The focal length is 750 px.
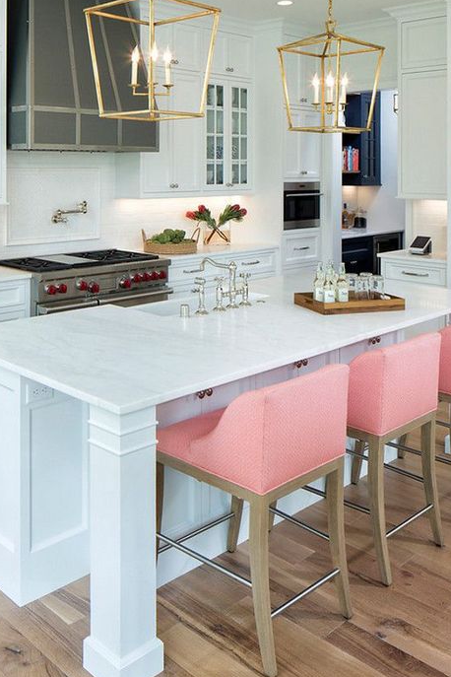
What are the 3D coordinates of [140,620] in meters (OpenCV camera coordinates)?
(-0.26, 0.85, 2.30)

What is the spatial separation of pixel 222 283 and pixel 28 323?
3.10 ft

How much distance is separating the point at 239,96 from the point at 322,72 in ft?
10.6

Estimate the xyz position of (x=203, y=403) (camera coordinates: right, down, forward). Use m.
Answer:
(-0.09, 0.25, 2.93)

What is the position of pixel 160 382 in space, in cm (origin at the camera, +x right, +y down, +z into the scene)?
(-20, 13, 231)

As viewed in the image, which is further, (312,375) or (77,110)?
(77,110)

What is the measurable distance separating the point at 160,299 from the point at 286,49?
251cm

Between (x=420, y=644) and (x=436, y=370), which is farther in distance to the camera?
(x=436, y=370)

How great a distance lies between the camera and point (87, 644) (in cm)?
237

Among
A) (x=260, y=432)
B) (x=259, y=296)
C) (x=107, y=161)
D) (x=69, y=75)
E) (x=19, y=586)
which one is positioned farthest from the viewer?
(x=107, y=161)

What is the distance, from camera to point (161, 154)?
230 inches

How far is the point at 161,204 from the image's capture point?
6338mm

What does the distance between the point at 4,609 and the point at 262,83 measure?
16.4ft

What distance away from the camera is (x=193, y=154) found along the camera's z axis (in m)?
6.08

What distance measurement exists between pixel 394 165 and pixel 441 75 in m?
3.17

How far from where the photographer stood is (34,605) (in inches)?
107

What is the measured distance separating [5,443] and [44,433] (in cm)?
16

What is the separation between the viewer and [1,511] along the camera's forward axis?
277 cm

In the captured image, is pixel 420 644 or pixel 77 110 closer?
pixel 420 644

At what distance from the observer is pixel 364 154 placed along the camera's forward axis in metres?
8.36

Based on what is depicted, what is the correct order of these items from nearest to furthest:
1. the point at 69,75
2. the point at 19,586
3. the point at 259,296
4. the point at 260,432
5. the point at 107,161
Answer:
the point at 260,432, the point at 19,586, the point at 259,296, the point at 69,75, the point at 107,161

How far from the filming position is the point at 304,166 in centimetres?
666

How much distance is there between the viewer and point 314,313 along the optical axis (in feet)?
11.2
